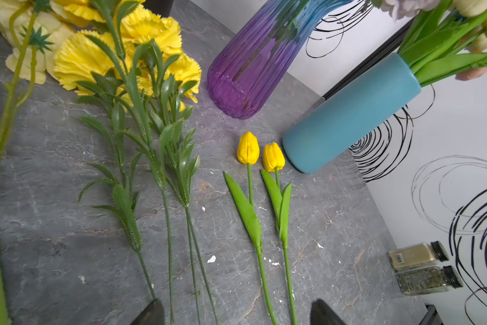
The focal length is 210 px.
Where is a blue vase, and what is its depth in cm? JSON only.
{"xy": [359, 107], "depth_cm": 33.5}
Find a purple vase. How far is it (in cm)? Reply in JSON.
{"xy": [247, 69], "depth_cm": 31.0}
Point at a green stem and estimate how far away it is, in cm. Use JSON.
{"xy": [260, 256], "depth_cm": 26.0}
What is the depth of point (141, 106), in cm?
17.3
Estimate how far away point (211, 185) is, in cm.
27.2
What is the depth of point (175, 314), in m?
0.182
